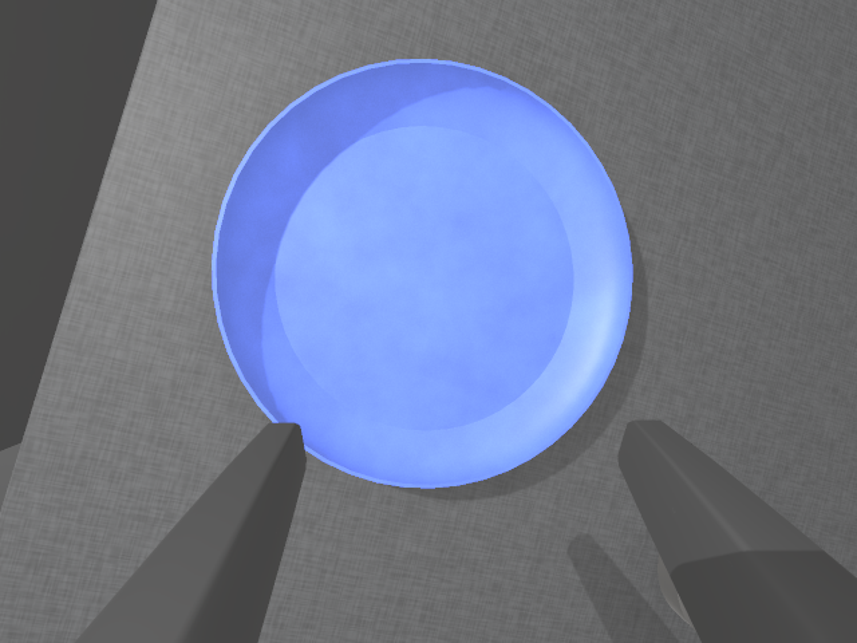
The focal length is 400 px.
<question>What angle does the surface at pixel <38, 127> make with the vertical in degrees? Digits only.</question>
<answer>0</answer>
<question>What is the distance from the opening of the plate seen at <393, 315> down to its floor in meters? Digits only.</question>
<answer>0.02</answer>
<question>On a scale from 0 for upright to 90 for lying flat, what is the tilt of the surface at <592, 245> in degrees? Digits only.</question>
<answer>57</answer>
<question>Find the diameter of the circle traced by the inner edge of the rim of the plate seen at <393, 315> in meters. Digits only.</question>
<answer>0.23</answer>
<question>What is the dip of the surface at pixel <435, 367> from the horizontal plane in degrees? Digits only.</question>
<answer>0</answer>
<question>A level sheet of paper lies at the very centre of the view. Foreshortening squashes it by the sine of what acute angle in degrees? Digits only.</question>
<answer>80</answer>
